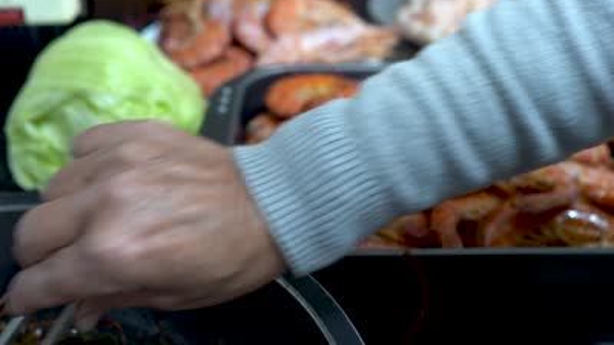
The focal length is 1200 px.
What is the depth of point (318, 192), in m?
0.670
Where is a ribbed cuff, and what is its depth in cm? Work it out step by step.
Position in the image: (315, 189)
Opposite edges: (289, 121), (338, 258)
Apparent size = sqrt((338 - 289)^2 + (258 - 121)^2) = 145 px
Physical size ≈ 8.2 cm
Distance from the camera = focal length * physical size / apparent size = 1200 * 8.2 / 145 = 67.9 cm
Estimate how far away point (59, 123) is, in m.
0.965
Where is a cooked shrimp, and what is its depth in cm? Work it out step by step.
Position in the image: (332, 46)
Opposite edges: (258, 59), (398, 39)
Apparent size = sqrt((398 - 258)^2 + (59 - 39)^2) = 141 px
Physical size ≈ 14.1 cm
Distance from the camera = focal length * physical size / apparent size = 1200 * 14.1 / 141 = 120.0 cm
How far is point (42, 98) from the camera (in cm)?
96.0
